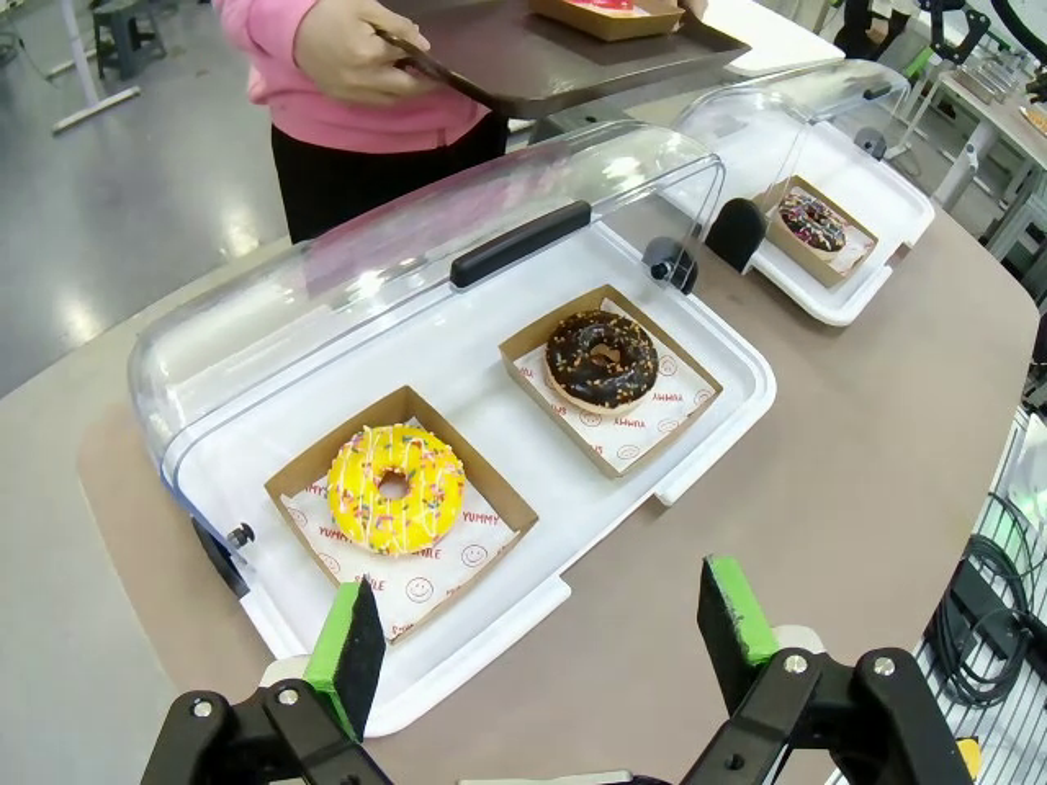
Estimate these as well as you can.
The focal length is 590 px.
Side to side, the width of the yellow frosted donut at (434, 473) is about 9.3cm.
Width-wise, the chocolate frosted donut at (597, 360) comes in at 9.2cm.
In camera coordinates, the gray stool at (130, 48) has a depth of 224.9cm.
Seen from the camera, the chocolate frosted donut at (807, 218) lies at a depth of 62.0cm.
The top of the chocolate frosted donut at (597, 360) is 3.7cm above the work surface.
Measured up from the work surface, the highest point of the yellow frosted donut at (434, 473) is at 4.3cm.
